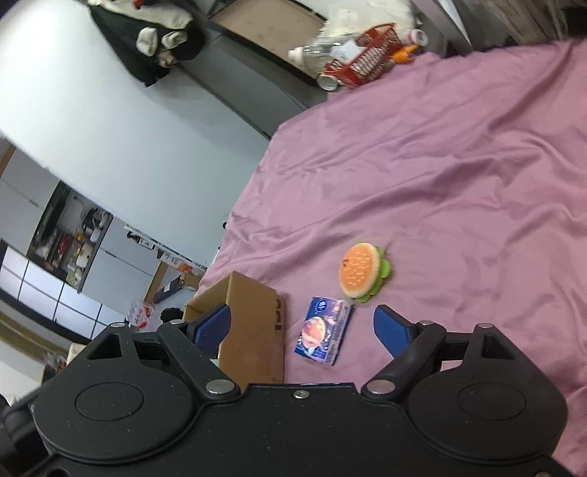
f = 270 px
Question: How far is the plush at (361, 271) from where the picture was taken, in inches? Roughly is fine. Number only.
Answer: 11

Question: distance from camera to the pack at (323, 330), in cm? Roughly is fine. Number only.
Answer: 28

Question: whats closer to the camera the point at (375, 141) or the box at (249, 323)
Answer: box at (249, 323)

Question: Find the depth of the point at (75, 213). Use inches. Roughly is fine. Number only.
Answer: 85

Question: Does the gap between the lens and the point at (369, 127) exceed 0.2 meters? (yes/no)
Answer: Yes

